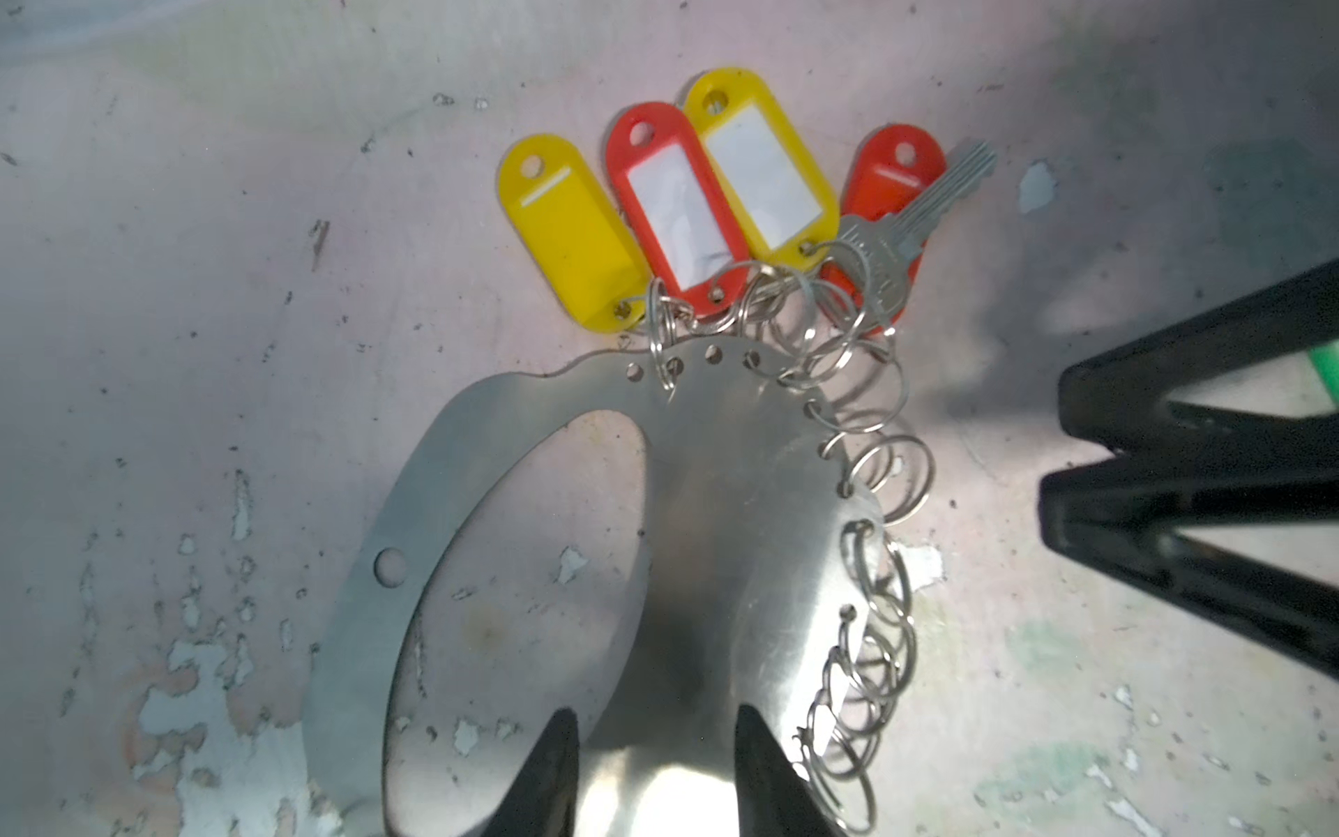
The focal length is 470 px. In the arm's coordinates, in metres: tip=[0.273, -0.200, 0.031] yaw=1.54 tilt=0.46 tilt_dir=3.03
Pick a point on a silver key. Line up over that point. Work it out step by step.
Silver key: pixel (905, 232)
Going straight down, the gripper lands at: (643, 673)
Error right in the picture: about 0.065 m
Error up in the picture: about 0.102 m
Picture right, in the arm's axes = (cos(yaw), sin(yaw)) = (cos(1.54), sin(1.54)) = (0.031, 1.000)
Picture up, in the arm's axes = (-sin(yaw), cos(yaw)) = (-1.000, 0.031)
Move = error right * picture right + error up * picture up = 0.065 * (0.031, 1.000) + 0.102 * (-1.000, 0.031) = (-0.100, 0.068) m
New position = tip + move = (0.273, -0.200) + (-0.100, 0.068) = (0.173, -0.132) m
Length of the move = sqrt((-0.100)^2 + 0.068^2) = 0.121 m
Lined up before the move (within 0.02 m)? 0.121 >= 0.02, so no
